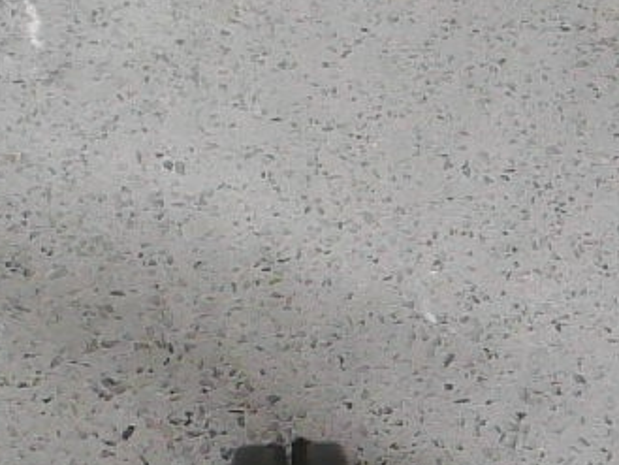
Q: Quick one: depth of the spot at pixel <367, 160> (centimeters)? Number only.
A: 26.4
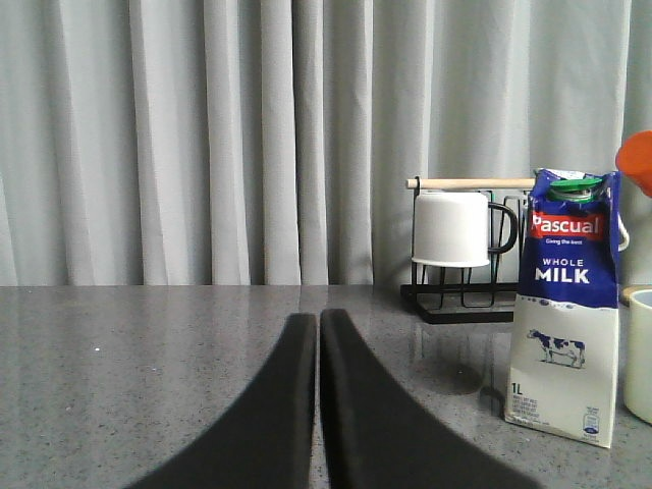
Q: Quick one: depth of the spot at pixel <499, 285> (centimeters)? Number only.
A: 76.3
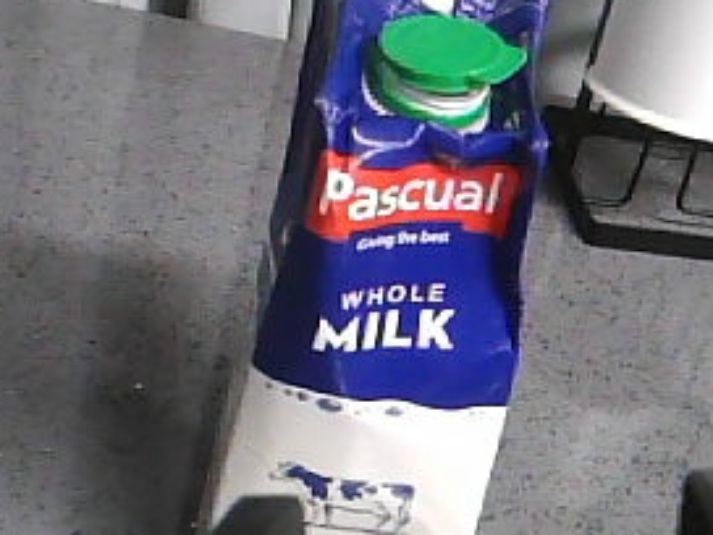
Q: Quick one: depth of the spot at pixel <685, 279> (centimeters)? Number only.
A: 62.1
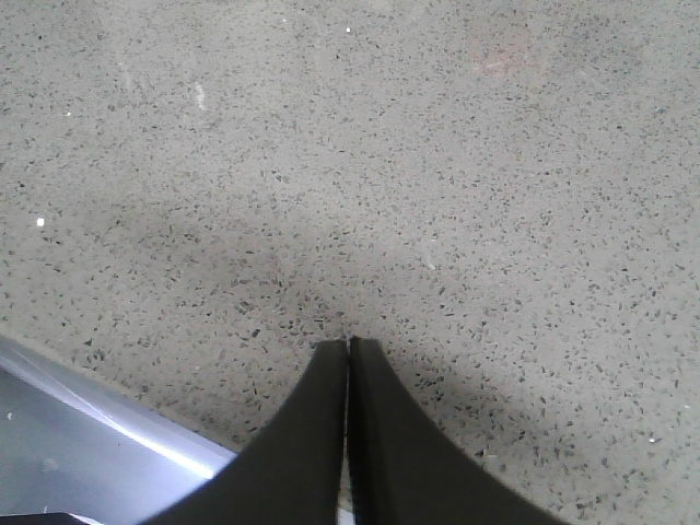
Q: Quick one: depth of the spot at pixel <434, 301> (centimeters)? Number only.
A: 22.8
